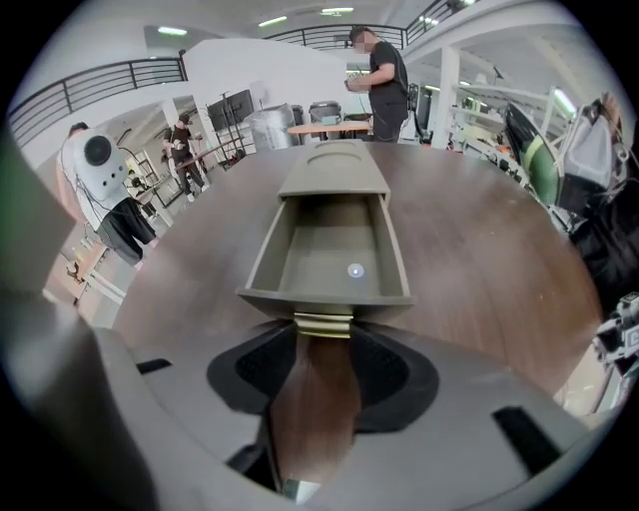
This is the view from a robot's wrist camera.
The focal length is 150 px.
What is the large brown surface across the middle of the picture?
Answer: A wooden table top
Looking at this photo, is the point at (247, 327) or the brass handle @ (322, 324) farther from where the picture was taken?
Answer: point at (247, 327)
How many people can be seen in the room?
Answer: Three people
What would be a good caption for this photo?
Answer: A robot gripper holds the handle of an open drawer on a table in a busy workspace.
